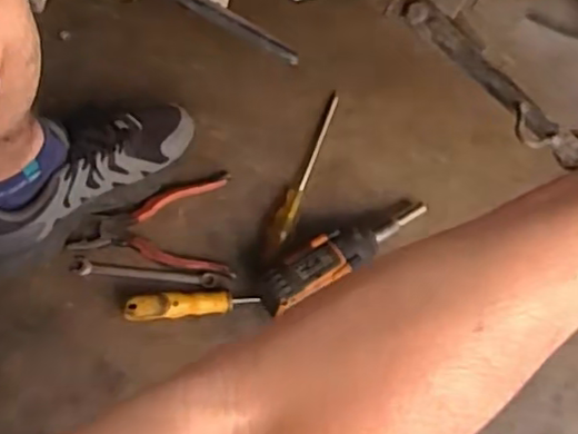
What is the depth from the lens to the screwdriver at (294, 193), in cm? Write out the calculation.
Edges: (338, 103), (260, 259)
Physical span across the view ≈ 20.2 cm
Span in pixels = √((338 - 260)² + (259 - 103)²) = 174 px
Focal length ≈ 700 px
Distance = focal length · physical span / span in pixels = 700 · 20.2 / 174 = 81.3 cm
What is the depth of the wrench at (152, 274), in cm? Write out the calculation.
Edges: (72, 265), (228, 281)
Physical span across the view ≈ 17.2 cm
Span in pixels = √((228 - 72)² + (281 - 265)²) = 157 px
Distance = focal length · physical span / span in pixels = 700 · 17.2 / 157 = 76.7 cm
